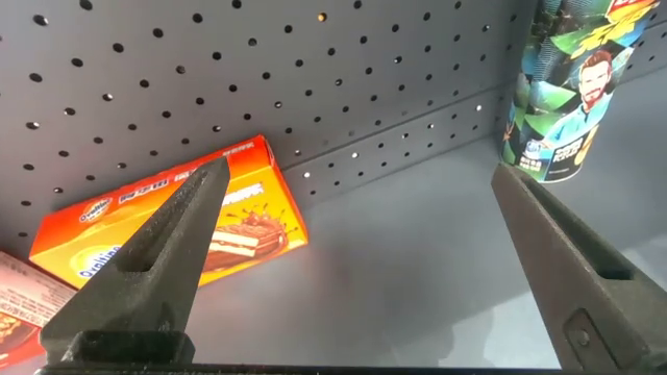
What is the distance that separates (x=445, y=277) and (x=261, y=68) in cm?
20.8

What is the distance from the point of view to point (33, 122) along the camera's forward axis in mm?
218

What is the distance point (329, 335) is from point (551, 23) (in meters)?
0.254

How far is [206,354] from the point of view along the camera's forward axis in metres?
0.264

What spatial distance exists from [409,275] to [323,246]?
0.259 feet

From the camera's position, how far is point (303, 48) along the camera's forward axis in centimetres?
23.6

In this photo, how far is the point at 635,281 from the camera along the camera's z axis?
7.2cm

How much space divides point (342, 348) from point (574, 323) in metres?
0.194

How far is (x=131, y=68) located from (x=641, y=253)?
1.276 feet

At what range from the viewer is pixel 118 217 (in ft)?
0.769

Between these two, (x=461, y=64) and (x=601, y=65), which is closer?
(x=601, y=65)

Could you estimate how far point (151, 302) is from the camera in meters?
0.073

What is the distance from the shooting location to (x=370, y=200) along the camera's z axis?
1.085ft

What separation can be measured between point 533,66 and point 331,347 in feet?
0.792

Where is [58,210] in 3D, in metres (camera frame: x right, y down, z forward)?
(-0.209, 0.015, 0.261)

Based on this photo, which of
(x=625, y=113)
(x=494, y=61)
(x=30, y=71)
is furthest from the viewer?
(x=625, y=113)

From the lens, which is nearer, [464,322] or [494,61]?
[464,322]

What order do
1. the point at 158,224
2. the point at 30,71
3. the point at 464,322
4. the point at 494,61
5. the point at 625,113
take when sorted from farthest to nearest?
the point at 625,113, the point at 494,61, the point at 464,322, the point at 30,71, the point at 158,224

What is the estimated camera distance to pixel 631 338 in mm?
64

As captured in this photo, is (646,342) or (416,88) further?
(416,88)

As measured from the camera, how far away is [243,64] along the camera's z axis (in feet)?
0.756

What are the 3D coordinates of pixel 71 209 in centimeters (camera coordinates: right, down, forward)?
(-19.4, 1.3, 25.3)

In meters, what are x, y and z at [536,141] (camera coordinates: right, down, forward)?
(0.161, -0.040, 0.267)
